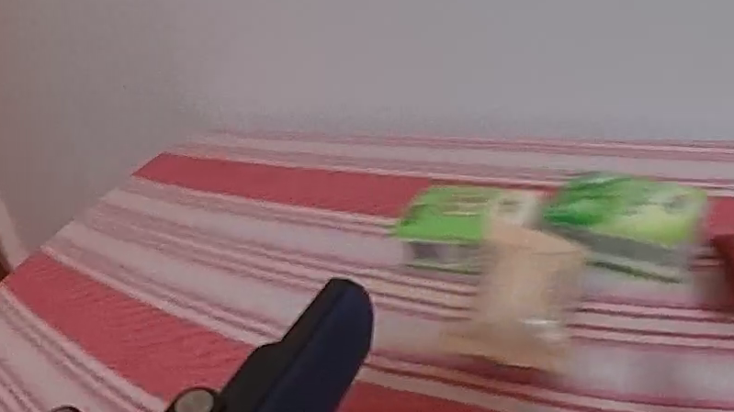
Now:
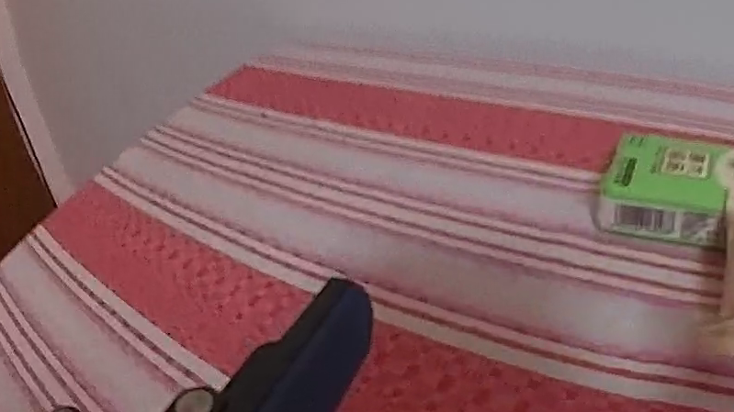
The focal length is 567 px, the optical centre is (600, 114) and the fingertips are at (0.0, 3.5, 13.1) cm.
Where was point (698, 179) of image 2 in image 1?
[470, 217]
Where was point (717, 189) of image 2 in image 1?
[484, 224]
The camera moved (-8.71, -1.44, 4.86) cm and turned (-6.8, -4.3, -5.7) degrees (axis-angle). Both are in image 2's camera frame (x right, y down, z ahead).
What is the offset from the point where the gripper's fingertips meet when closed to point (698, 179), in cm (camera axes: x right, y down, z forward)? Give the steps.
Match in image 1: (470, 217)
Lens distortion: small
With the camera's turn undone = (470, 217) rotated by (6.8, 4.3, 5.7) degrees = (509, 137)
Disparity in x = 509 - 698 = -189 px
Pixels from centre = 509 - 600 = -91 px
Depth = (focal length * move right - pixels from centre * move ahead) / disparity = (567 * (-8.71) - (-91) * 4.86) / (-189) = (-4938.57 - (-442.26)) / (-189) = -4496.31 / (-189) = 23.8 cm
Right of the camera = (x - centre x) * depth / focal length = (698 - 600) * 23.8 / 567 = 4.1 cm
Down from the camera = (y - centre y) * depth / focal length = (179 - 114) * 23.8 / 567 = 2.7 cm
From the fingertips = (right, down, depth) - fingertips = (4.1, 2.7, 23.8) - (0.0, 3.5, 13.1) = (4.1, -0.8, 10.7) cm
Between the fingers? no
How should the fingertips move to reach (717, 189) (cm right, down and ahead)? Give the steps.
Match in image 1: (484, 224)
Lens distortion: small
With the camera's turn undone = (484, 224) rotated by (6.8, 4.3, 5.7) degrees = (522, 145)
Disparity in x = 522 - 717 = -195 px
Pixels from centre = 522 - 600 = -78 px
Depth = (focal length * move right - pixels from centre * move ahead) / disparity = (567 * (-8.71) - (-78) * 4.86) / (-195) = (-4938.57 - (-379.08)) / (-195) = -4559.49 / (-195) = 23.4 cm
Right of the camera = (x - centre x) * depth / focal length = (717 - 600) * 23.4 / 567 = 4.8 cm
Down from the camera = (y - centre y) * depth / focal length = (189 - 114) * 23.4 / 567 = 3.1 cm
From the fingertips = (right, down, depth) - fingertips = (4.8, 3.1, 23.4) - (0.0, 3.5, 13.1) = (4.8, -0.4, 10.3) cm
Between the fingers? no
